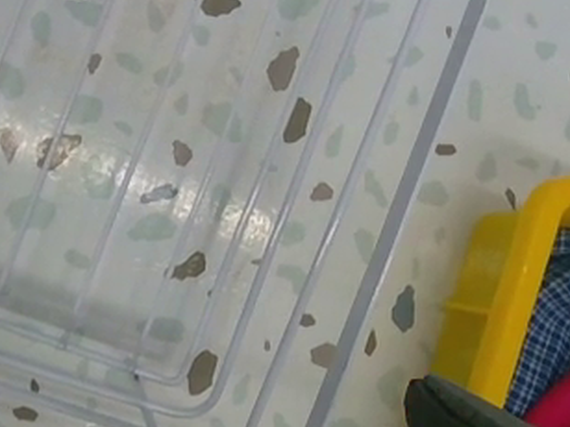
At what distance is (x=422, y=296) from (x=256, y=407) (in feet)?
0.320

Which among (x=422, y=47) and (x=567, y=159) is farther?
(x=567, y=159)

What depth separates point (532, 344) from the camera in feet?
1.075

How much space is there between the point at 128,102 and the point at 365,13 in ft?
0.375

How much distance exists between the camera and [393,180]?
1.153ft

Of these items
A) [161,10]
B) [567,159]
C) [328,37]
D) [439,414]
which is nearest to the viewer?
[439,414]

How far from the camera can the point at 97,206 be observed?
0.987ft

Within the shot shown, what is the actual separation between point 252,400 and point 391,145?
0.134 meters

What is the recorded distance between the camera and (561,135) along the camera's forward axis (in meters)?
0.385

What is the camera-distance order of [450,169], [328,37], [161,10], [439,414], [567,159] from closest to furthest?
[439,414], [161,10], [328,37], [450,169], [567,159]

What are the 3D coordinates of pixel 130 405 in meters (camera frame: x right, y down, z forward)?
(-0.067, 0.083, 0.305)

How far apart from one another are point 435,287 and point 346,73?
4.32 inches

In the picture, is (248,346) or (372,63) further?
(372,63)

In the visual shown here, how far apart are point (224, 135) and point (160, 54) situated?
0.142 ft

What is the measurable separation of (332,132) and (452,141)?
6.2cm

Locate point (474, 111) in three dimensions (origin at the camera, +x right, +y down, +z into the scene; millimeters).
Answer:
(89, -47, 367)

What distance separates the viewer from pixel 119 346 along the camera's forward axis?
11.96 inches

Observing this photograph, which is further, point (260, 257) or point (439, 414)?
point (260, 257)

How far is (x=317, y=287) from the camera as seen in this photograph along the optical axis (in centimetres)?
33.8

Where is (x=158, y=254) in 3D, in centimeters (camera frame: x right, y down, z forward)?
(-5.5, 1.8, 31.0)

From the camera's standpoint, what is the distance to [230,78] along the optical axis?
322 mm

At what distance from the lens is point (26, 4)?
0.289m

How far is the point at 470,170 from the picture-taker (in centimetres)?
36.7
